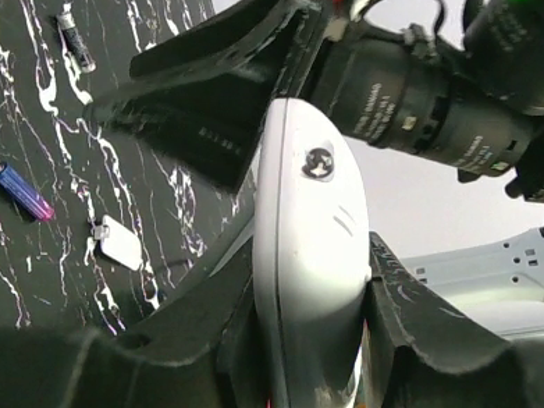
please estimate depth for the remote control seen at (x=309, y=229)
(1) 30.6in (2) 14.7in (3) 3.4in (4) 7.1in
3
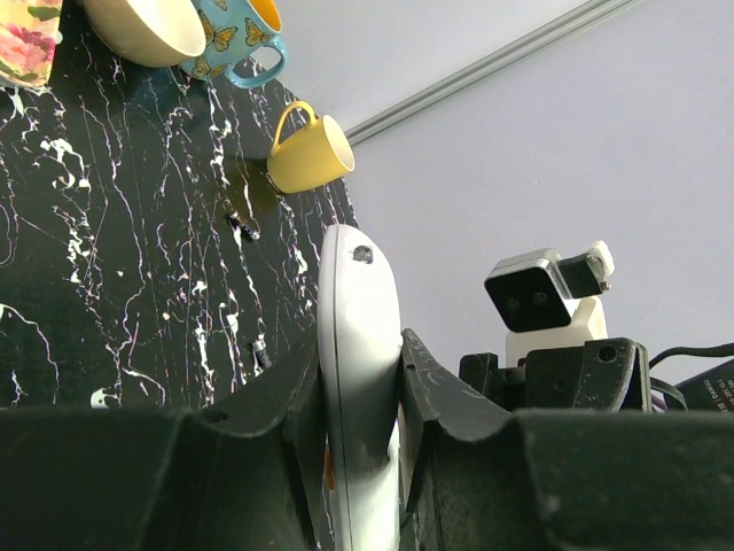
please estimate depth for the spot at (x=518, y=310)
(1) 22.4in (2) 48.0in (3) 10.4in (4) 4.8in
3
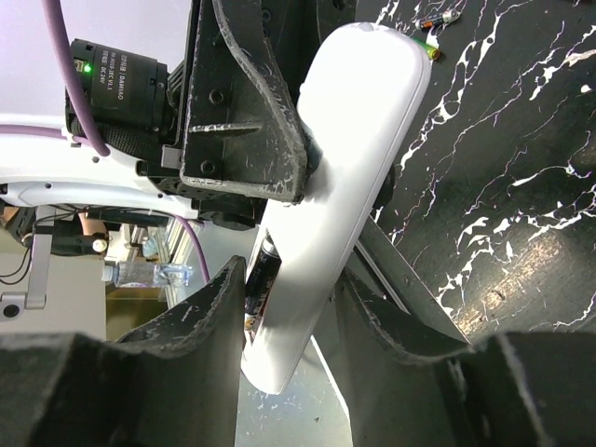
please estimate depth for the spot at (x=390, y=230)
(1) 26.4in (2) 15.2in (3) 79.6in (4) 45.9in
2
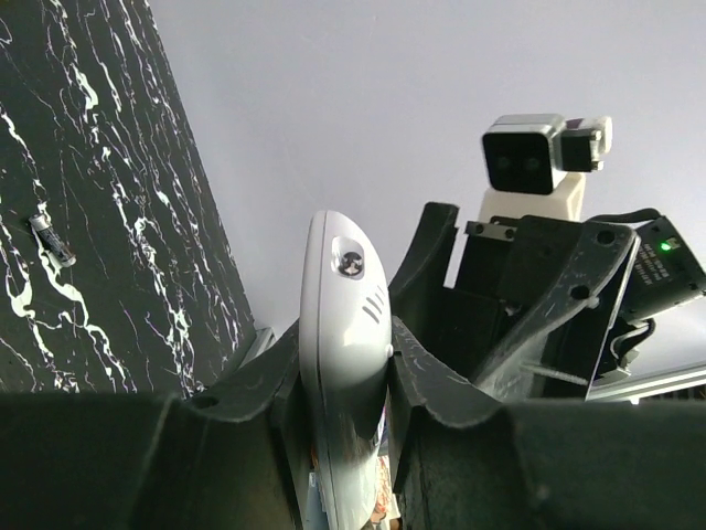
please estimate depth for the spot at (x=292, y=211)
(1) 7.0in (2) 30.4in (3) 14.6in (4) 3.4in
2
